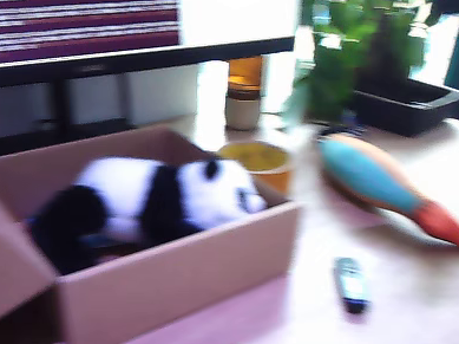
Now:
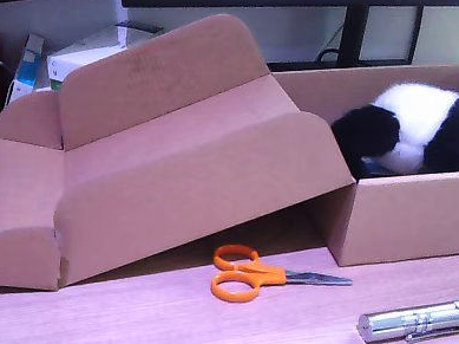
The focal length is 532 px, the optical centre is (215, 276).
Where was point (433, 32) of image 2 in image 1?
[141, 91]
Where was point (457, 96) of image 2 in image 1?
[154, 163]
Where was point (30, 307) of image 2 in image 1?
out of view
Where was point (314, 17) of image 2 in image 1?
[16, 94]
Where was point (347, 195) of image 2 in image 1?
[60, 293]
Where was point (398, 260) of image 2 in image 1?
[133, 337]
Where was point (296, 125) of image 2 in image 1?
out of view
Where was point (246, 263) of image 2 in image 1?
out of view
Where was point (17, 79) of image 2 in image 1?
out of view
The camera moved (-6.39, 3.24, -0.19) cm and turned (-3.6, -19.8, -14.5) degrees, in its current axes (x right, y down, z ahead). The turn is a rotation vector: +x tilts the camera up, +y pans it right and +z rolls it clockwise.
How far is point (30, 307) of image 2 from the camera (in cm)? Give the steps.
In image 1: out of view, so can't triangulate
Depth by eye ≈ 33.5 cm
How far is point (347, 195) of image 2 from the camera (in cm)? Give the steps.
In image 1: (60, 293)
Lens distortion: small
Corrected for the turn = (60, 293) rotated by (3.6, 19.8, 14.5) degrees = (251, 244)
Shift in x = 251 − 347 = -96 px
Pixels from centre = 251 − 215 = 36 px
Depth = (focal length × move right − pixels from centre × move ahead) / shift = (532 × (-6.39) − 36 × (-0.19)) / (-96) = (-3399.48 − (-6.84)) / (-96) = -3392.64 / (-96) = 35.3 cm
